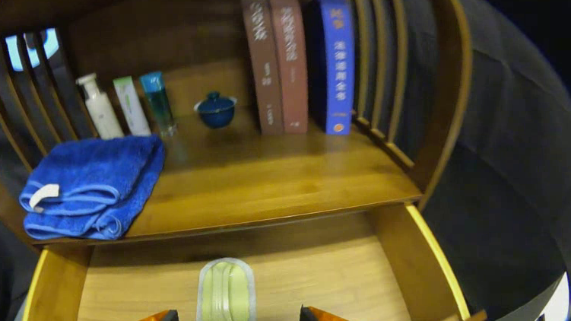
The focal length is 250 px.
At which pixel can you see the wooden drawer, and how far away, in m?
[51,301], 0.164 m

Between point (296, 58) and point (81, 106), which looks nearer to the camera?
point (296, 58)

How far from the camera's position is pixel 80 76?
372 mm

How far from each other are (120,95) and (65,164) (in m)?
0.18

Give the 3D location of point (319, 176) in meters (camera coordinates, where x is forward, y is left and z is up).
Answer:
(0.313, -0.043, -0.022)

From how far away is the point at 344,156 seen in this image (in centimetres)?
35.6

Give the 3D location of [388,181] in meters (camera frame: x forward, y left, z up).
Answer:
(0.304, -0.134, -0.024)

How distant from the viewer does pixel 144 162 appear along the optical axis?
10.98 inches

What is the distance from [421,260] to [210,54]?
52.1 cm

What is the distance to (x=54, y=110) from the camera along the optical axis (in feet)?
0.97

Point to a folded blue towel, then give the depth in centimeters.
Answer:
(92, 187), 21.3 centimeters

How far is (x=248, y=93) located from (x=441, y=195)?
74.9 cm

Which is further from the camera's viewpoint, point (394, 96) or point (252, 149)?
point (252, 149)

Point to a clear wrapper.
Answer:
[226,300]

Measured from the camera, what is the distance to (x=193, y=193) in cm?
28.5

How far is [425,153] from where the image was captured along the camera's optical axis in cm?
26.6

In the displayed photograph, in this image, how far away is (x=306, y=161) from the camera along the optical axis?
1.126 feet

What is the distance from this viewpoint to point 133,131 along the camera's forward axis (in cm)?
40.3

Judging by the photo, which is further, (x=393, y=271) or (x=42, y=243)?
(x=393, y=271)

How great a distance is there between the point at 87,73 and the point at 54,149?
9.76 inches

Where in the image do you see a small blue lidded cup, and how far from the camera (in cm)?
(216, 110), 40.4 cm
